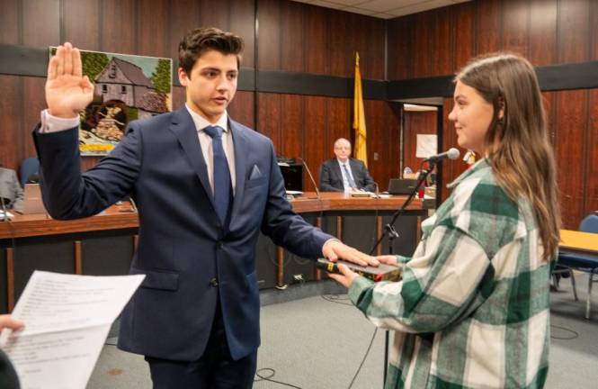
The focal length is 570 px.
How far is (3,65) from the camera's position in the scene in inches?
240

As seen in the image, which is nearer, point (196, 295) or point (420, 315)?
point (420, 315)

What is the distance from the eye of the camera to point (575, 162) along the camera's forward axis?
7207mm

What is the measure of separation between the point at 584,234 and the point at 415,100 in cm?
498

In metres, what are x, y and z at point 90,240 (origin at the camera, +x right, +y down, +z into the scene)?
(-1.46, 0.32, 3.96)

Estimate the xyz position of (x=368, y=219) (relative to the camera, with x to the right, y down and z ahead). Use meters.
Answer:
(0.67, 0.24, 5.51)

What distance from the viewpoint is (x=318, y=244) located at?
1.78 m

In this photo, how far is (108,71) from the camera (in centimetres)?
668

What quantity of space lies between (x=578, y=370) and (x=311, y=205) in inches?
99.4

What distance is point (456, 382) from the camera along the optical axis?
128 centimetres

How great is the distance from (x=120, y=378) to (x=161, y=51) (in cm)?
478

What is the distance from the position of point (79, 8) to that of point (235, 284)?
5.97 metres

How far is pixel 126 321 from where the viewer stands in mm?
1570

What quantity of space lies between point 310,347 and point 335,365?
37cm

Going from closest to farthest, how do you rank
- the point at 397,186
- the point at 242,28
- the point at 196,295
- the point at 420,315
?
the point at 420,315 → the point at 196,295 → the point at 397,186 → the point at 242,28

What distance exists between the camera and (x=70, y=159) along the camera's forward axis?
129 centimetres

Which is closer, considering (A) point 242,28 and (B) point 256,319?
(B) point 256,319

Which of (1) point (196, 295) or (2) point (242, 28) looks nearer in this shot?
(1) point (196, 295)

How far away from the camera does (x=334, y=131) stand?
8.93 metres

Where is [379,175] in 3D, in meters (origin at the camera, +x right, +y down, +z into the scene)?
(1.35, -0.33, 9.53)

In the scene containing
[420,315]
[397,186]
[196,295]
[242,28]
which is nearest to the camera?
[420,315]

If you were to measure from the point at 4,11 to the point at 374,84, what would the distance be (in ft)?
18.0

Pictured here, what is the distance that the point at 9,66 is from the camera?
6125mm
